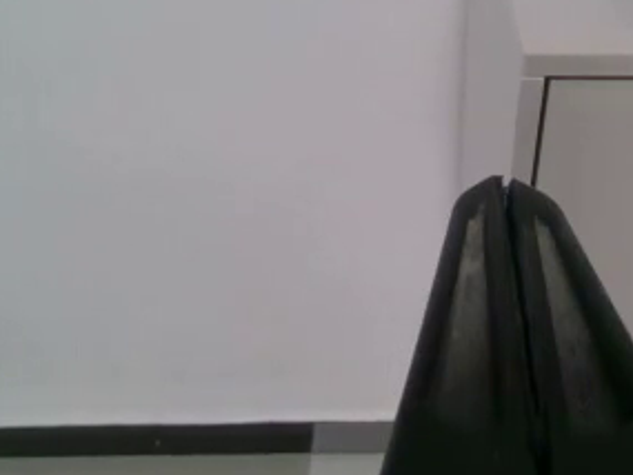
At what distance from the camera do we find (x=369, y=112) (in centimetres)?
55.3

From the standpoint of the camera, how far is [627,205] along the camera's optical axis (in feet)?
0.88

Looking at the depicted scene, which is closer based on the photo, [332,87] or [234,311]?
[332,87]

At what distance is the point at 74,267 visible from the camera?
0.70 meters

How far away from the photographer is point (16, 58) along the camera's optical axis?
0.56 meters

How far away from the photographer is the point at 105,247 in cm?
67.6

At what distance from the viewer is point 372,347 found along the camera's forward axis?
0.74 metres

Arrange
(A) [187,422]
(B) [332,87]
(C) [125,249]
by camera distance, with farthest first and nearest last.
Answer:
(A) [187,422] → (C) [125,249] → (B) [332,87]

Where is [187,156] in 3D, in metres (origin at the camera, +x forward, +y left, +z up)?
(0.600, 0.100, 0.065)

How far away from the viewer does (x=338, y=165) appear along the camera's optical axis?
0.59 metres

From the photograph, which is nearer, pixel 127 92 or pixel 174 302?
pixel 127 92

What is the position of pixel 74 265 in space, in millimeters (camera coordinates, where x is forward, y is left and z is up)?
(695, 213, -25)

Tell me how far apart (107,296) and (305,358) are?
199mm

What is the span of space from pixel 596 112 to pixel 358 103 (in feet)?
1.04

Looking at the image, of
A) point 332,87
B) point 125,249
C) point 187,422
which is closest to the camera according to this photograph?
point 332,87

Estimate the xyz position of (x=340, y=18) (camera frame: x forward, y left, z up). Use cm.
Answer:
(50.7, -1.7, 15.2)

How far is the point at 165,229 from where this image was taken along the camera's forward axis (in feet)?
2.15

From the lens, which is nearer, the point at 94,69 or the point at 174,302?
the point at 94,69

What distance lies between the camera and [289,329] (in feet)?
2.40

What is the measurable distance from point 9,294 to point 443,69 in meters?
0.46

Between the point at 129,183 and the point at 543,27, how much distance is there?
44.6 cm

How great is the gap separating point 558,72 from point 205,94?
0.37 metres

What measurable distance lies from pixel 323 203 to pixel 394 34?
0.540ft
